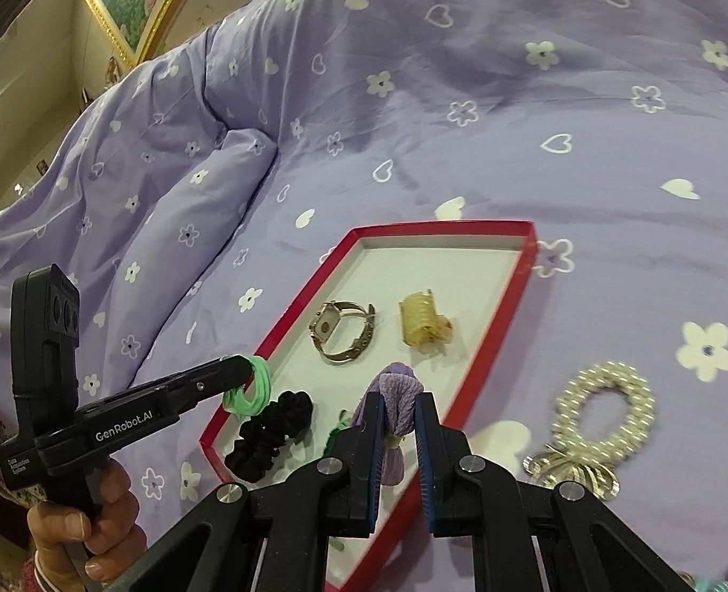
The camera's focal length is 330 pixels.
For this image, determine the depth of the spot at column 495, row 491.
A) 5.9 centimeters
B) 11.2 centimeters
A)
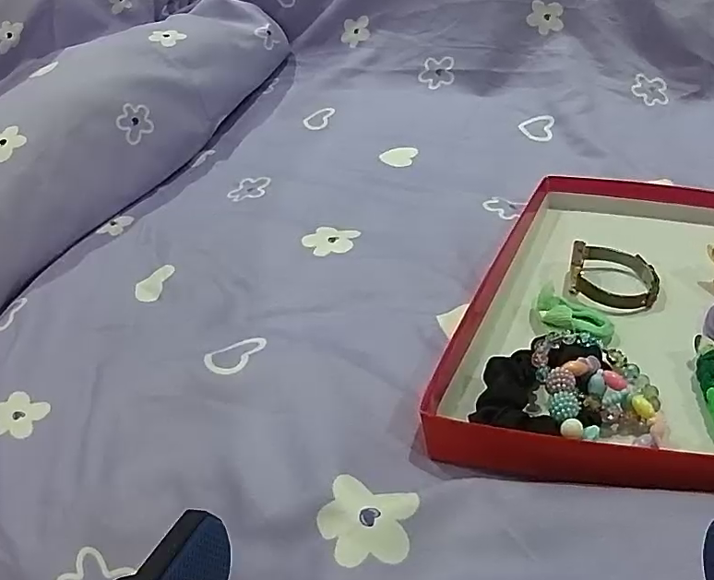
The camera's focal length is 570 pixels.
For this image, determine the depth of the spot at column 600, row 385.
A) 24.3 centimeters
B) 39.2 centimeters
A)
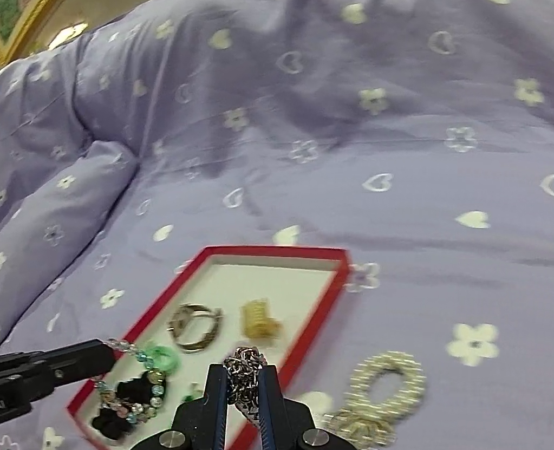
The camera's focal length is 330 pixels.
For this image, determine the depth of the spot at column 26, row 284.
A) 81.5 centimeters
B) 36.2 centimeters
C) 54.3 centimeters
C)
